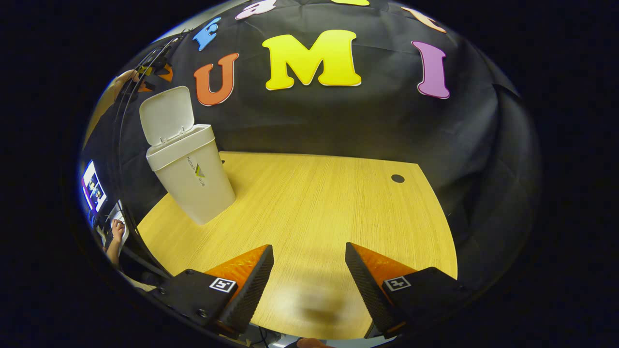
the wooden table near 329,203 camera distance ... 449 millimetres
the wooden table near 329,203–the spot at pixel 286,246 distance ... 189 millimetres
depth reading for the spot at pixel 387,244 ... 310 millimetres
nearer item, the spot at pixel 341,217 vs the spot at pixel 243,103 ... the spot at pixel 341,217
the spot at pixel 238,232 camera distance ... 373 millimetres
